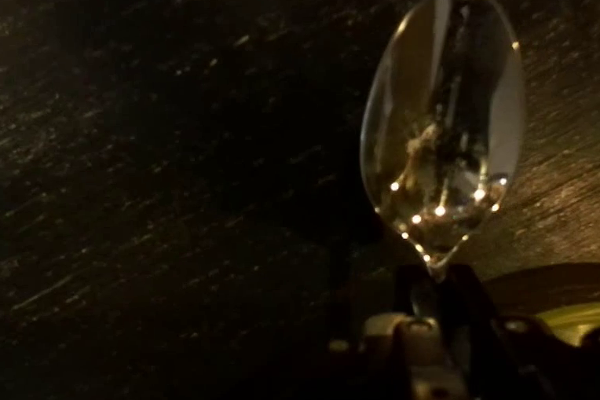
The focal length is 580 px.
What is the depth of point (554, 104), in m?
0.20
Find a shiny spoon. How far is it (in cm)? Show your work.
Pixel: (444, 115)
Opposite edges: (365, 110), (521, 142)
Apparent size = sqrt((521 - 365)^2 + (142 - 110)^2) = 159 px
Physical size: about 4.2 cm
Depth = focal length * physical size / apparent size = 580 * 4.2 / 159 = 15.3 cm
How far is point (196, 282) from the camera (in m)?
0.21
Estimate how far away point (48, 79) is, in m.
0.18
